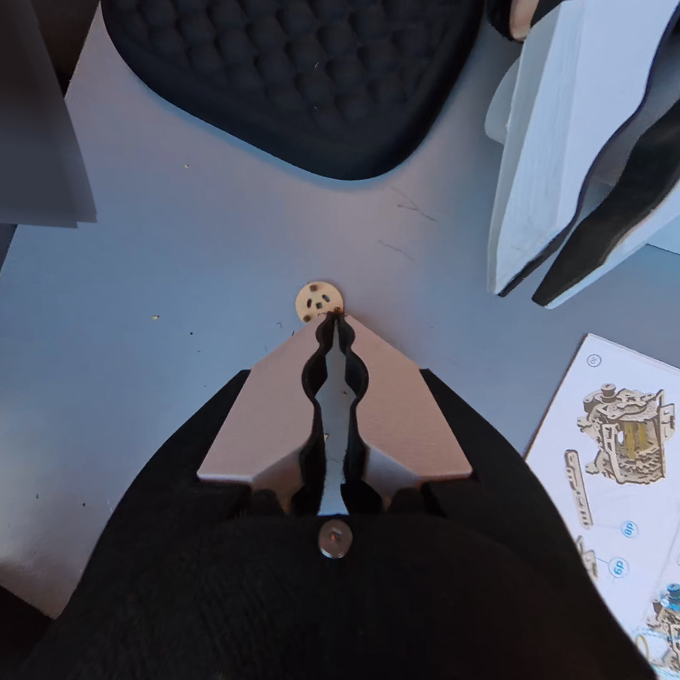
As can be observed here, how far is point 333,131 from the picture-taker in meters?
0.137

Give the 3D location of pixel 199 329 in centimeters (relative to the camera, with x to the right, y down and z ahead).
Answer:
(-8.2, -0.6, 16.8)

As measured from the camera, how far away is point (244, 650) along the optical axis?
0.039 meters

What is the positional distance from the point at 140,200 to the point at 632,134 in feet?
0.772

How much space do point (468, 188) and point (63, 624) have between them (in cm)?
19.4

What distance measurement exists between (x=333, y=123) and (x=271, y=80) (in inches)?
1.43

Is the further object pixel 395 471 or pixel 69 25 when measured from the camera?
pixel 69 25

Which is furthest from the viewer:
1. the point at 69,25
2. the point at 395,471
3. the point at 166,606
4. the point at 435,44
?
the point at 69,25

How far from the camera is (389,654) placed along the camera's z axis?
0.039m

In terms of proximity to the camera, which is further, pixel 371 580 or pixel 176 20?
pixel 176 20

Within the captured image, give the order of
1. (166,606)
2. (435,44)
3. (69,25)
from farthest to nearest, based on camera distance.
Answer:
1. (69,25)
2. (435,44)
3. (166,606)

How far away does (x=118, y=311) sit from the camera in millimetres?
172

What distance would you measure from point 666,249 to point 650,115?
0.223ft

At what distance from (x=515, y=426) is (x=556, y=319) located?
2.36 inches

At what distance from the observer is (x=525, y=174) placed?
7.4 centimetres

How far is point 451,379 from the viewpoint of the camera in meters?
0.155

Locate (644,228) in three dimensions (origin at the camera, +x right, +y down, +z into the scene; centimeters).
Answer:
(8.1, -3.0, 7.6)

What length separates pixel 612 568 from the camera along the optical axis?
14.7 centimetres

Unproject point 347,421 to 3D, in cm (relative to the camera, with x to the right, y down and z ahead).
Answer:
(0.4, 4.7, 16.2)

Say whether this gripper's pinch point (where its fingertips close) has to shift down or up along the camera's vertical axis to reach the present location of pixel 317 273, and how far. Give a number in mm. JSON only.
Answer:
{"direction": "up", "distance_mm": 24}

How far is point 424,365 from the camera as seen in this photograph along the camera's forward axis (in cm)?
15.6

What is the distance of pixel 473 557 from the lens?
48mm

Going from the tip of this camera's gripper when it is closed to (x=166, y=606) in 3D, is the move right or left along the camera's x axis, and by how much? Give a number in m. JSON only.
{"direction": "left", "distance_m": 0.024}

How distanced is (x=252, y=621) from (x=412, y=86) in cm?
18.7

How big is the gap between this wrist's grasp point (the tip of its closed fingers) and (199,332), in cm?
8.3

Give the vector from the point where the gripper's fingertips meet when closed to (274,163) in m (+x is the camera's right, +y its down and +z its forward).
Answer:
(-0.035, -0.084, 0.004)

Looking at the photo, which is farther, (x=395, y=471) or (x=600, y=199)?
(x=600, y=199)
